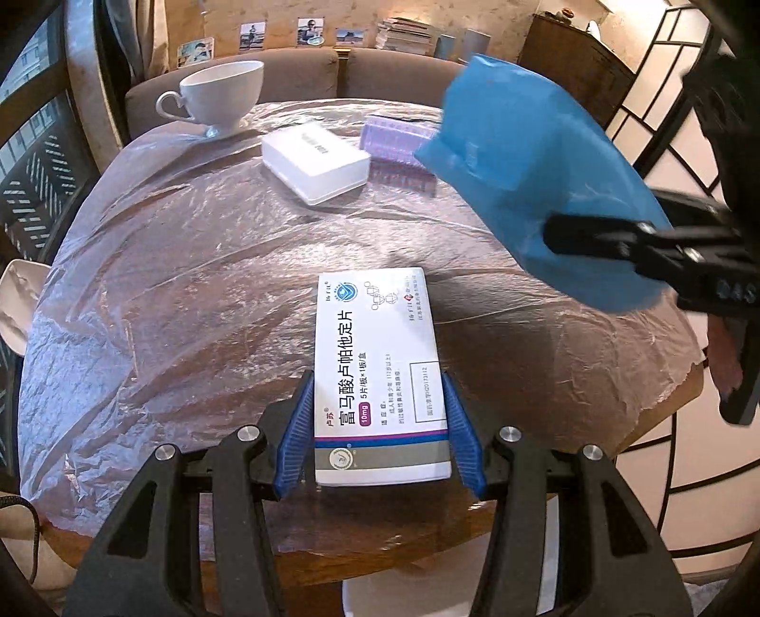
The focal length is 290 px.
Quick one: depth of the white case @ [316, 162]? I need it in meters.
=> Around 0.170 m
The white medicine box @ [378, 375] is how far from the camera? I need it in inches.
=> Around 4.0 in
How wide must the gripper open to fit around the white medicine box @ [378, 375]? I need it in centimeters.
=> Around 4.5 cm
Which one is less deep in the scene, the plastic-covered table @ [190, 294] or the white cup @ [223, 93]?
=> The plastic-covered table
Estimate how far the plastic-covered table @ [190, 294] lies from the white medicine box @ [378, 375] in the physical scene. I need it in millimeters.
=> Around 119 mm
